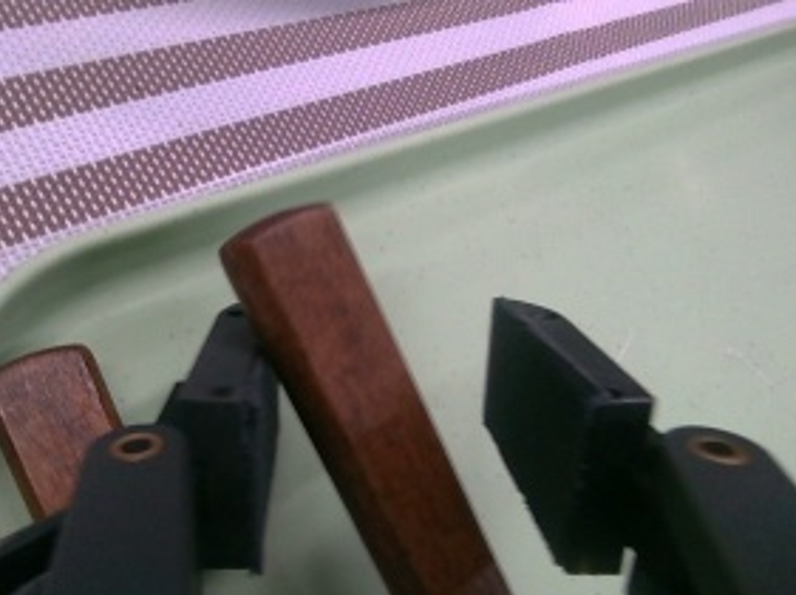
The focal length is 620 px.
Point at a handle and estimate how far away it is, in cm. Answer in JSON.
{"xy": [290, 264], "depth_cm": 7.5}
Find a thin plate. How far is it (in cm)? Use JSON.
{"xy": [684, 202], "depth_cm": 17.8}
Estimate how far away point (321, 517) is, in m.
0.107
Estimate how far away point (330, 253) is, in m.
0.077
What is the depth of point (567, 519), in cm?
7.7
